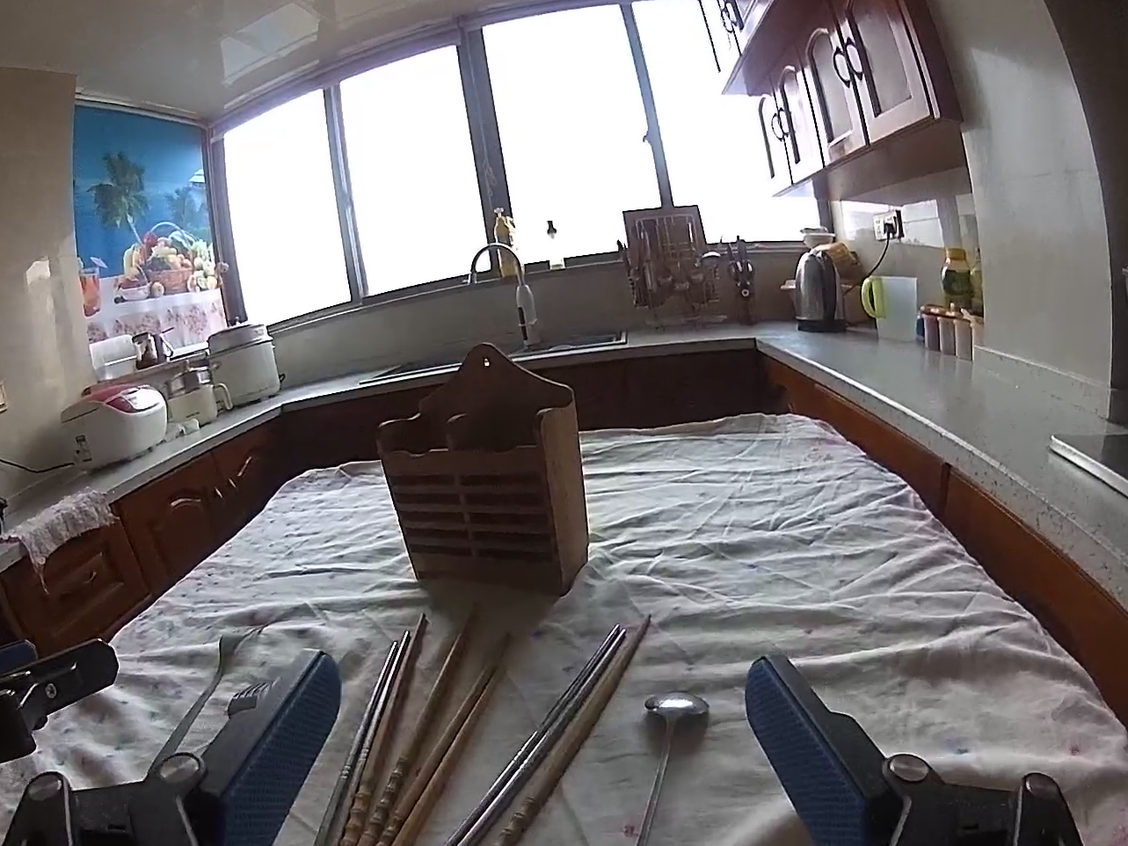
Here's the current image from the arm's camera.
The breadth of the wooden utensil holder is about 0.158 m.
